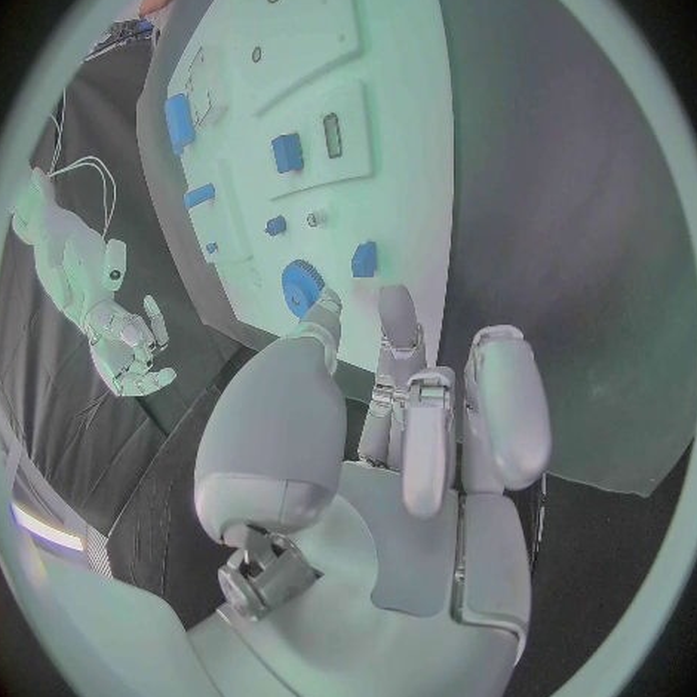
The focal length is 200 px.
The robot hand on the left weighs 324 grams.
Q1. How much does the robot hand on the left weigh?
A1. 324 grams

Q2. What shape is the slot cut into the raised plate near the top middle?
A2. rectangular

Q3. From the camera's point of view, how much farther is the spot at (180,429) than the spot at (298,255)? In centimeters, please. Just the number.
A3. 67.2

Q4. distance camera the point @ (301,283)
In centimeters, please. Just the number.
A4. 20.0

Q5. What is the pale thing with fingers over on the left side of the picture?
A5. a robotic hand

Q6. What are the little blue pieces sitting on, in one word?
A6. board

